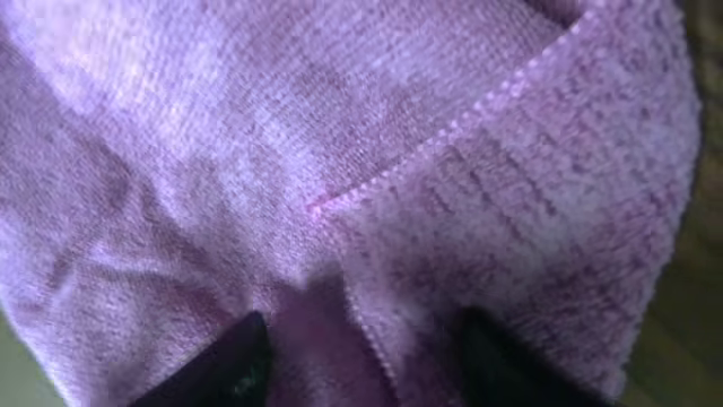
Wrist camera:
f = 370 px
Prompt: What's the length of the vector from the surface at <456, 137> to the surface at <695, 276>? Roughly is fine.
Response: about 6cm

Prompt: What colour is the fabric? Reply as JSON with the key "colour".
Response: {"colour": "pinkish purple"}

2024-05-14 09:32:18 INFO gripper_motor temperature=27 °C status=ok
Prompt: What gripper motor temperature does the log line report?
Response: The log line reports a gripper motor temperature of 27 °C.

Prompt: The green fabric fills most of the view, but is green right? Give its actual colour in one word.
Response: Pink

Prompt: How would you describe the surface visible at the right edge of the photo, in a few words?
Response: A dark, brownish surface

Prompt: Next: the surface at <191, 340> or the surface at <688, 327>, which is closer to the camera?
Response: the surface at <688, 327>

